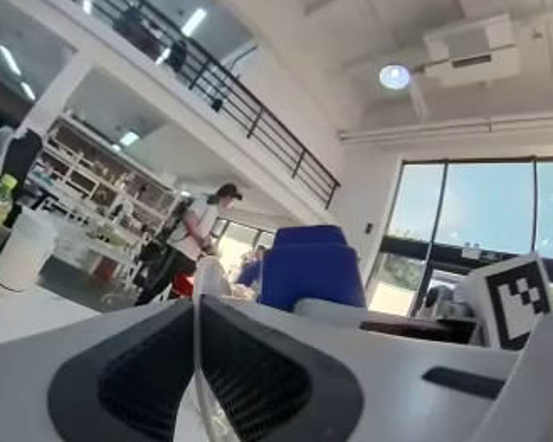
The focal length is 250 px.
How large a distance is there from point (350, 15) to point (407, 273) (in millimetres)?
4827

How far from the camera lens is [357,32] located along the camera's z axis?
177.36 inches

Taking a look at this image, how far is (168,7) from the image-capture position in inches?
169.60

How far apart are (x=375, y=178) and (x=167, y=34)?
16.143ft

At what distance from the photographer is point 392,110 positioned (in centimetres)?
575.7

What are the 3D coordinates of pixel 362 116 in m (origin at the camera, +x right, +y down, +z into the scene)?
(2.271, -2.519, 6.313)

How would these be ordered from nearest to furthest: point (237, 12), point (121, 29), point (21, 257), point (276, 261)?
point (276, 261) → point (21, 257) → point (121, 29) → point (237, 12)

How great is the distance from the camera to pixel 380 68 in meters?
5.021

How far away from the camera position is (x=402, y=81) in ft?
13.506

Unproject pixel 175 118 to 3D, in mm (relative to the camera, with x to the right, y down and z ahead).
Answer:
(-1301, -1374, 3032)

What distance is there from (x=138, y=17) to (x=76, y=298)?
3.938m

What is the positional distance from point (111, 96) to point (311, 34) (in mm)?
4288

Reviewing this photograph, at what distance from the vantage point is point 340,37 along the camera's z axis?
185.34 inches

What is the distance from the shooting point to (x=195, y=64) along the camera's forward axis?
3.497 metres

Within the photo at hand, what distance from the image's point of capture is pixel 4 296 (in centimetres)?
30.6

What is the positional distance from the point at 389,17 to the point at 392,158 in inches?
111.03

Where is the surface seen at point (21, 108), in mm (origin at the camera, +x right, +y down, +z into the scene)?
(-6507, -2798, 3970)

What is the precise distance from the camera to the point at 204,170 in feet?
15.060

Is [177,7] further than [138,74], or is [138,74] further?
[177,7]

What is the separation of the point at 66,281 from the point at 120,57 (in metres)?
2.796

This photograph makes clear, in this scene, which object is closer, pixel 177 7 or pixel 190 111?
pixel 190 111

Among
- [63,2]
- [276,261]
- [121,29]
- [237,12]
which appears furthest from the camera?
[237,12]

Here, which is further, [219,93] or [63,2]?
[219,93]
